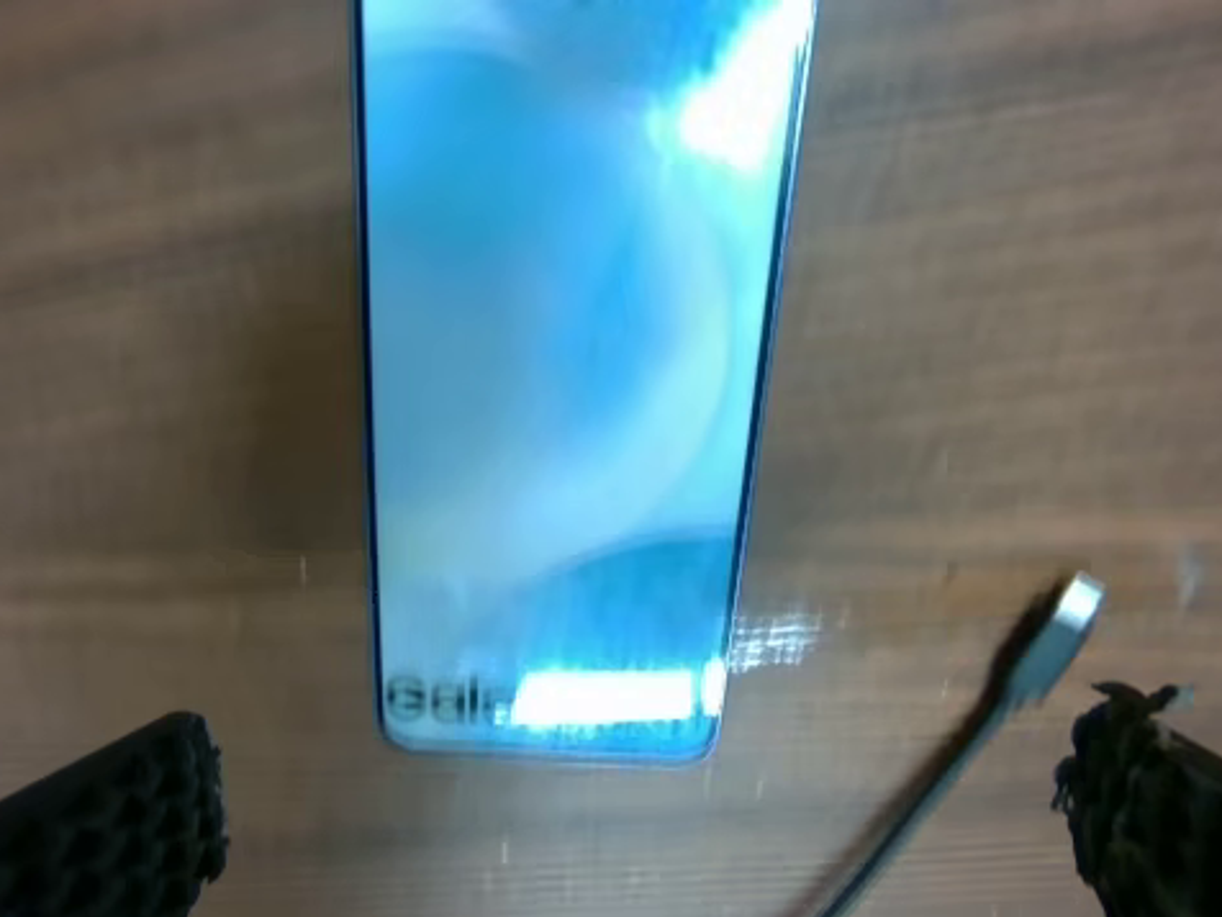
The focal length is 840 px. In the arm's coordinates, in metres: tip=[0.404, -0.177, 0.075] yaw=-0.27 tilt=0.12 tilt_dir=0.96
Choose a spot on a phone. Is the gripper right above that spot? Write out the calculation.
Phone: at (581, 124)
Going straight down, the gripper lands at: (601, 509)
Error right in the image ≈ -0.004 m
Error up in the image ≈ 0.071 m
Image right, in the arm's axes = (cos(yaw), sin(yaw)) = (cos(-0.27), sin(-0.27)) = (0.964, -0.267)
Image up, in the arm's axes = (-sin(yaw), cos(yaw)) = (0.267, 0.964)
Move = error right × image right + error up × image up = -0.004 × (0.964, -0.267) + 0.071 × (0.267, 0.964) = (0.015, 0.070) m
New position = tip + move = (0.404, -0.177) + (0.015, 0.070) = (0.419, -0.107) m
Length of the move = √(0.015² + 0.070²) = 0.072 m
Lined up (within 0.02 m)? 0.072 ≥ 0.02, so no
